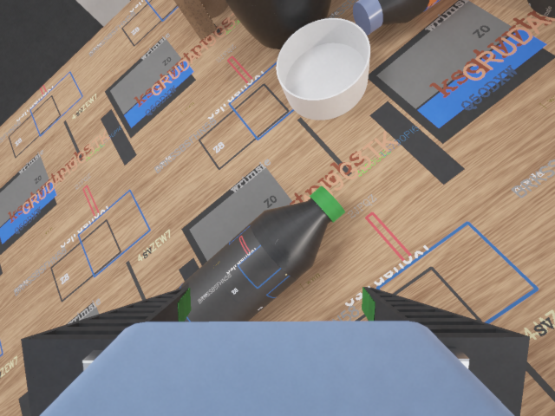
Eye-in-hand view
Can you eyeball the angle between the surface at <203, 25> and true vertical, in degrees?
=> 0°
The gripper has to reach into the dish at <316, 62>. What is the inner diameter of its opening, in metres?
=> 0.08m
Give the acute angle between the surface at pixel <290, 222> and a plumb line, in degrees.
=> 60°
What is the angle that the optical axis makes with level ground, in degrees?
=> 69°
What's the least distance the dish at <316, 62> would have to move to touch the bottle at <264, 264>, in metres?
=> 0.08m
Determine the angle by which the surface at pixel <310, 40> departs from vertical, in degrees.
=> 1°
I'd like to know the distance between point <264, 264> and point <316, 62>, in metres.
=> 0.22m
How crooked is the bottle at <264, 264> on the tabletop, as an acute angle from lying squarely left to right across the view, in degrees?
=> 39°
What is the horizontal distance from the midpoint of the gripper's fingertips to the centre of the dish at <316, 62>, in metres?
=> 0.21m
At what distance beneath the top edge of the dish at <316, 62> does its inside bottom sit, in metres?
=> 0.03m
